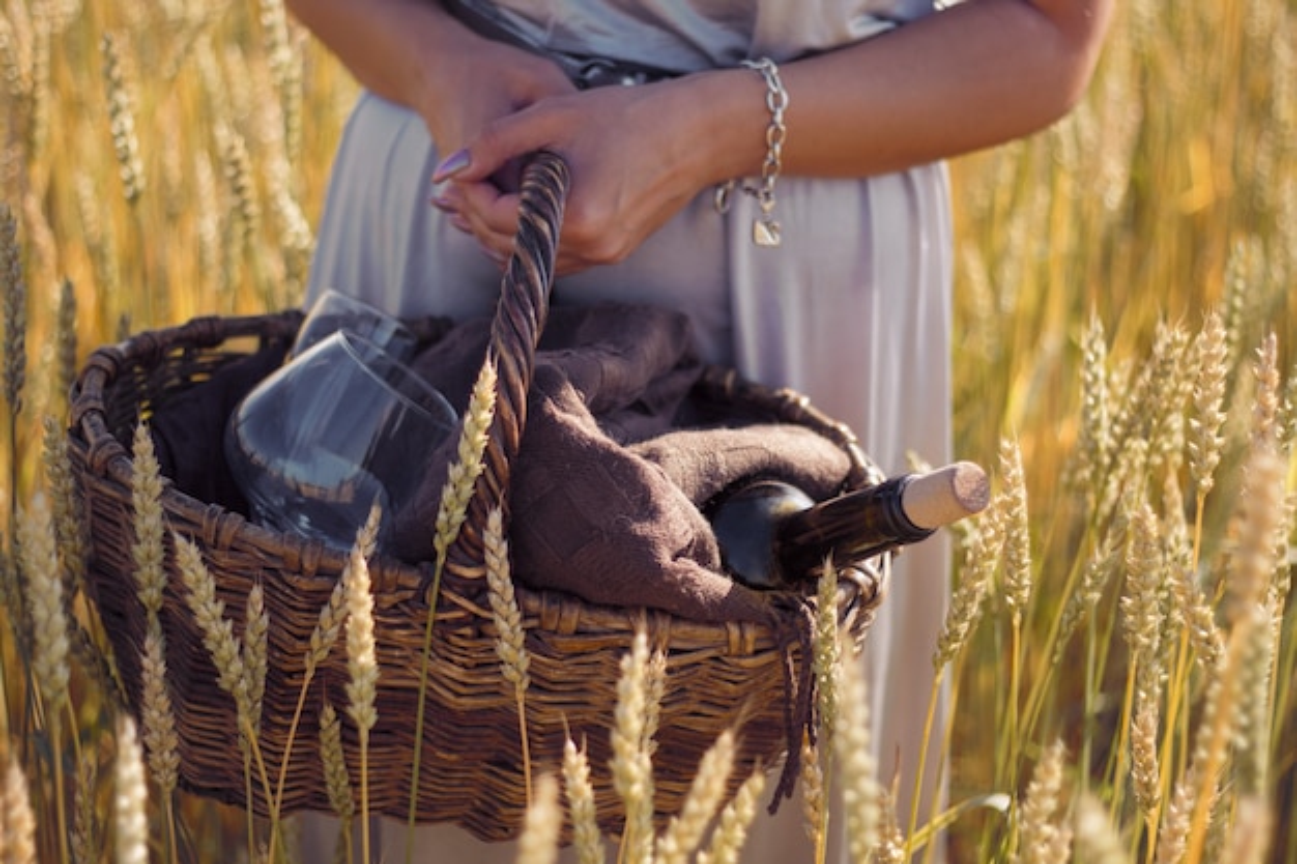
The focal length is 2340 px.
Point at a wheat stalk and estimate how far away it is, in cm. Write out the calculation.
Pixel: (444, 537)
Edges: (407, 860), (490, 359)
Apparent span = sqrt((490 - 407)^2 + (860 - 359)^2) = 508 px
True span: about 22.7 cm
Depth = focal length * true span / apparent span = 2340 * 22.7 / 508 = 104.6 cm
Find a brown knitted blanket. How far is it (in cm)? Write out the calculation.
Pixel: (574, 461)
Edges: (158, 411), (836, 492)
Apparent span = sqrt((836 - 158)^2 + (492 - 411)^2) = 683 px
True span: about 34.2 cm
Depth = focal length * true span / apparent span = 2340 * 34.2 / 683 = 117.2 cm
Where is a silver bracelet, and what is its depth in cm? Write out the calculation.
Pixel: (771, 160)
Edges: (755, 243), (773, 61)
Apparent span = sqrt((773 - 755)^2 + (243 - 61)^2) = 183 px
True span: about 10.5 cm
Depth = focal length * true span / apparent span = 2340 * 10.5 / 183 = 134.3 cm
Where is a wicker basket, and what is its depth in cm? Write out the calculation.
Pixel: (400, 599)
Edges: (90, 512), (786, 693)
Apparent span = sqrt((786 - 90)^2 + (693 - 512)^2) = 719 px
True span: about 35.1 cm
Depth = focal length * true span / apparent span = 2340 * 35.1 / 719 = 114.2 cm
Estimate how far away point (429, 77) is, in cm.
136.1
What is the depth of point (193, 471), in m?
1.269
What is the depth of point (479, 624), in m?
1.095
